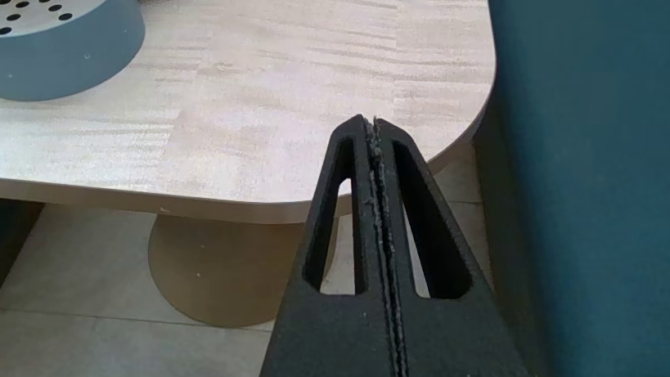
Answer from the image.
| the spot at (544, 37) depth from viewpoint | 87.1 centimeters |
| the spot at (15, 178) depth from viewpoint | 29.0 centimeters |
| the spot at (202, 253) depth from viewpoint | 108.3 centimeters |
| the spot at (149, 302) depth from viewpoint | 102.6 centimeters |
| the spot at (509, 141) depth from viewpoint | 79.6 centimeters |
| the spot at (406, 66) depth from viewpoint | 34.6 centimeters |
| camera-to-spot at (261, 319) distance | 101.5 centimeters |
